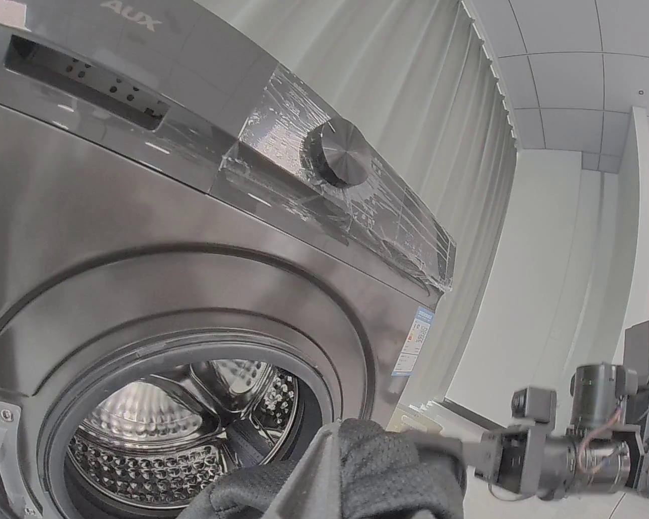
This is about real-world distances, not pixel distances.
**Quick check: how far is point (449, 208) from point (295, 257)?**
approx 145.9 cm

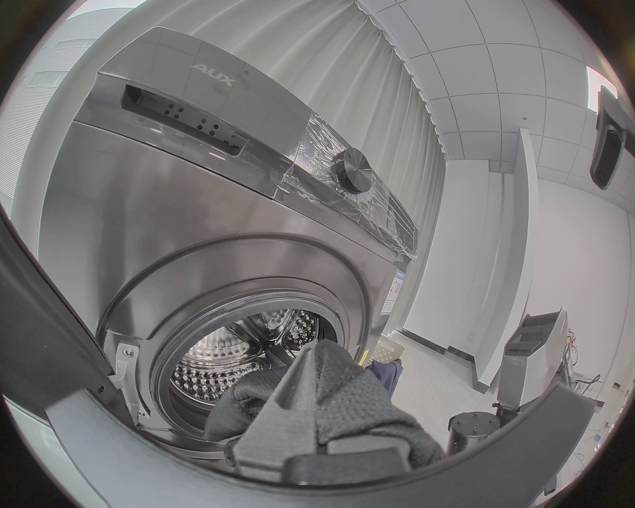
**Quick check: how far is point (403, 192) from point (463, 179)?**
approx 169.7 cm

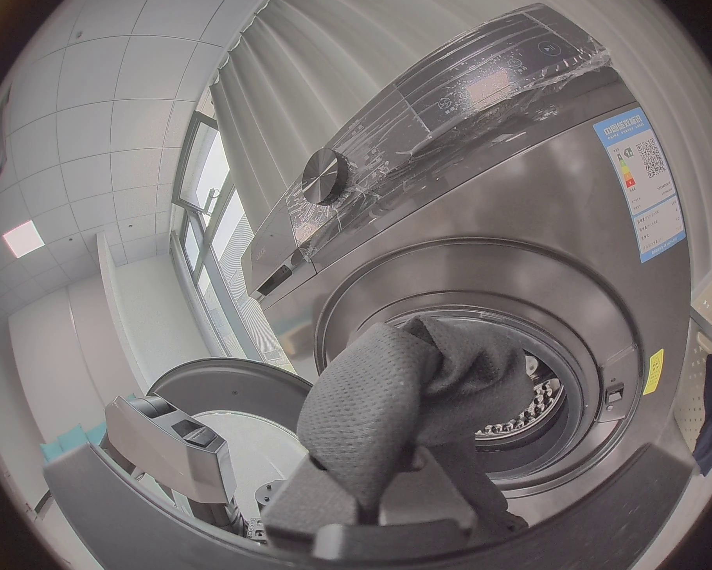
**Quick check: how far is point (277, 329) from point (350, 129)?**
approx 34.4 cm

